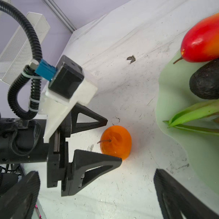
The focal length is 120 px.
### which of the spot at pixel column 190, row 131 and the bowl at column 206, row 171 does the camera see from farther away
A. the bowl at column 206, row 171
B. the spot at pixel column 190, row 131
B.

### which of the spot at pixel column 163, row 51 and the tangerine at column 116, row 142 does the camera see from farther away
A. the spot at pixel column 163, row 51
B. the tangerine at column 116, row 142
A.

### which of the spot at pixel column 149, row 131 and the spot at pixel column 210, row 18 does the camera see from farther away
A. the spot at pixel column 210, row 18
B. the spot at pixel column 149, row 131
B.

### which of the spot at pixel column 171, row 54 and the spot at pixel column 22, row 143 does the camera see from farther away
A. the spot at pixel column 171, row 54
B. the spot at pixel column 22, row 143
A.

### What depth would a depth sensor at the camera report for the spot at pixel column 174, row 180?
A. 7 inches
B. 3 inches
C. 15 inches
B.

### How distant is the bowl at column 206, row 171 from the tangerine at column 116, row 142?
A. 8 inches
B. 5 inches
B.

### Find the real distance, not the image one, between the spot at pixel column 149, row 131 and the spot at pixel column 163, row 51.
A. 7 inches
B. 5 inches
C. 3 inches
A.

